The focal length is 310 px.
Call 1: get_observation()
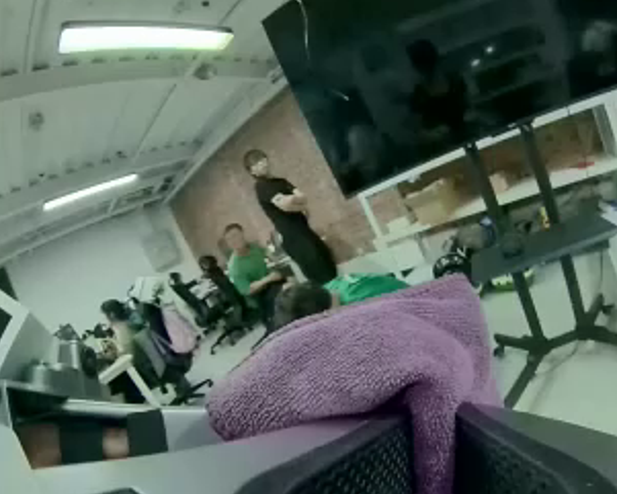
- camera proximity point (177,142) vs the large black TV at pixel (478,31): the large black TV at pixel (478,31)
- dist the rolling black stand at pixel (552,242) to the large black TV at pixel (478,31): 70.3 centimeters
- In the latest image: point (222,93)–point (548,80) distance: 395.1 centimeters
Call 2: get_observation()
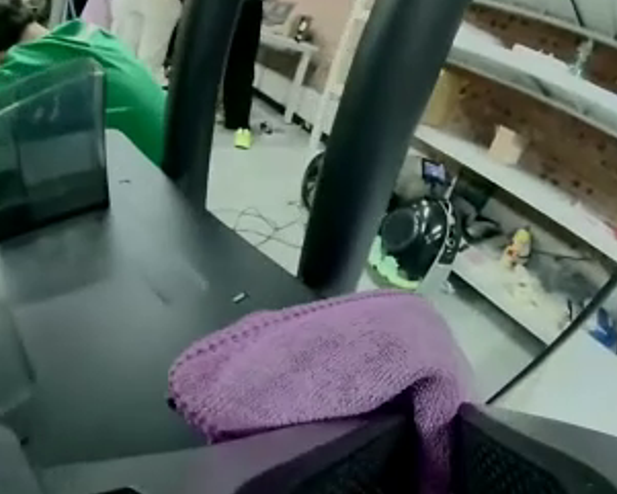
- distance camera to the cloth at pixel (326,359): 10.0 centimeters
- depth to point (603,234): 68.7 centimeters
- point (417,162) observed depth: 148.8 centimeters
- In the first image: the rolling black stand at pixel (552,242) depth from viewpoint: 74.4 centimeters
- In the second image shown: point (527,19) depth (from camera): 120.1 centimeters
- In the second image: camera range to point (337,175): 18.9 centimeters
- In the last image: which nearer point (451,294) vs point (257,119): point (451,294)
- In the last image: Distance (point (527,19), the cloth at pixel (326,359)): 205.2 centimeters
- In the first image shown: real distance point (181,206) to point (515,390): 584.0 centimeters
